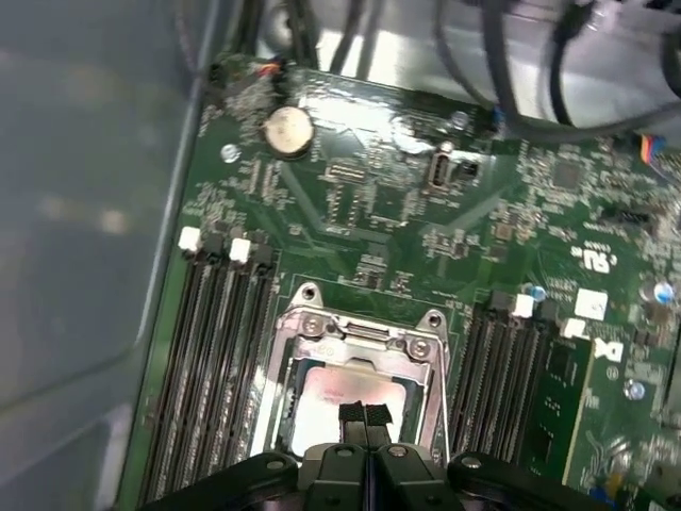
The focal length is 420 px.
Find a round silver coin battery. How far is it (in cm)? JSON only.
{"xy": [287, 130], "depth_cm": 17.9}
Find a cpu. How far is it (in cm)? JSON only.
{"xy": [317, 413], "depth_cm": 17.6}
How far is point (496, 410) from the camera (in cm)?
18.3
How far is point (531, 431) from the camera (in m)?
0.177
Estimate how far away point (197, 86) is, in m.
0.178
